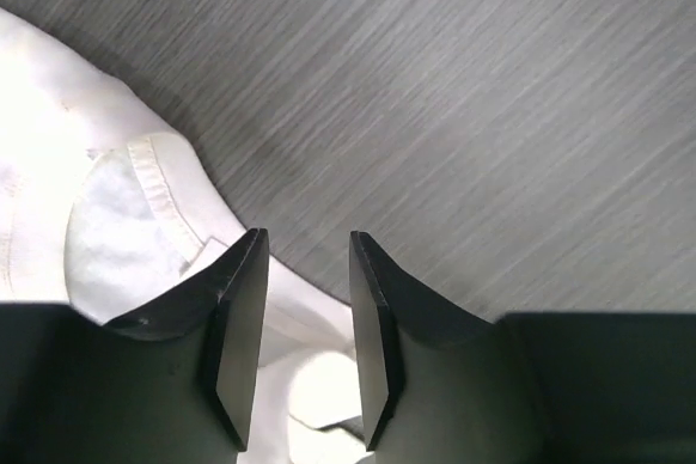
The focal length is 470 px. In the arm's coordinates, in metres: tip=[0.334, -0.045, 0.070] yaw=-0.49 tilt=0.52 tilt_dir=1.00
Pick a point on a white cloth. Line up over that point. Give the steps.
White cloth: at (54, 164)
Going straight down, the gripper lands at: (302, 176)
Offset right in the picture ~ -0.101 m
Offset up in the picture ~ 0.009 m
Picture right, in the arm's axes = (cos(yaw), sin(yaw)) = (cos(-0.49), sin(-0.49)) = (0.882, -0.471)
Picture up, in the arm's axes = (-sin(yaw), cos(yaw)) = (0.471, 0.882)
Move = offset right * picture right + offset up * picture up = -0.101 * (0.882, -0.471) + 0.009 * (0.471, 0.882) = (-0.085, 0.056) m
Goal = tip + move = (0.334, -0.045) + (-0.085, 0.056) = (0.249, 0.011) m
Length of the move = sqrt((-0.085)**2 + 0.056**2) = 0.102 m
Lined up to begin with (within 0.02 m)? 0.102 >= 0.02, so no
